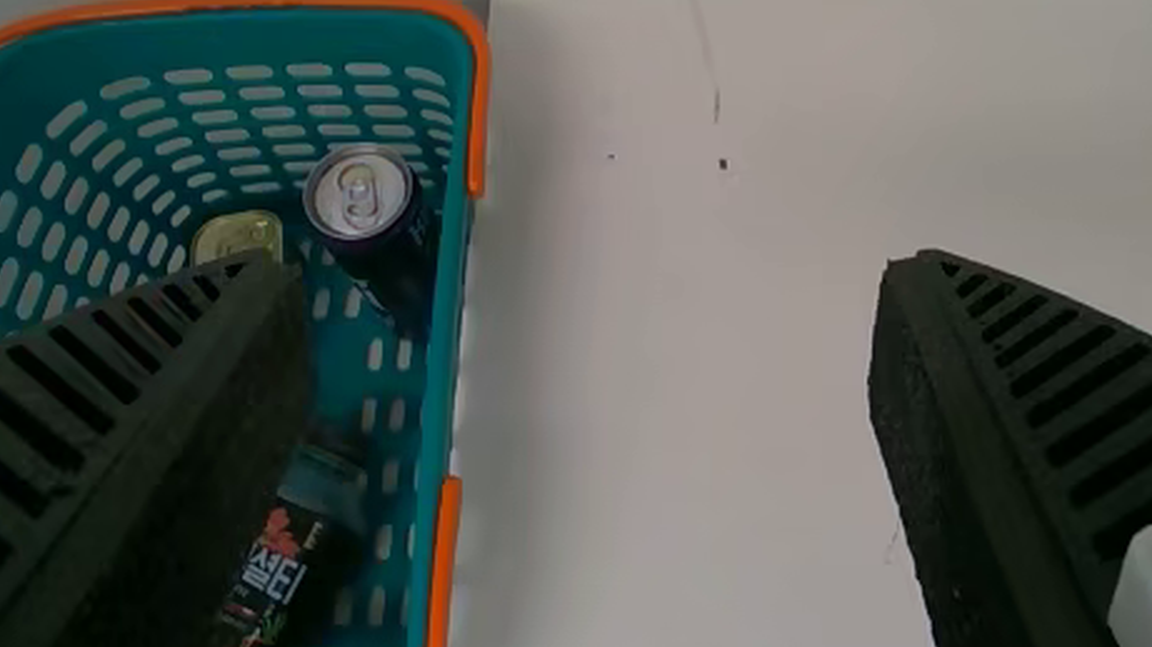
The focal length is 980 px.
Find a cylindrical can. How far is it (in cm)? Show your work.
Pixel: (366, 206)
Edge pixels: (346, 269), (426, 205)
Size in the image = √((426 - 346)² + (269 - 205)²) = 102 px
Real size ≈ 5.2 cm
Distance from the camera = focal length · real size / size in the image = 980 · 5.2 / 102 = 50.0 cm
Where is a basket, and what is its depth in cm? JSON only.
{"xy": [76, 143], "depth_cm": 53.4}
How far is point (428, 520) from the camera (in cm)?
36.2
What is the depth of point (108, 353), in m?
0.094
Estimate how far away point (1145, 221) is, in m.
0.485
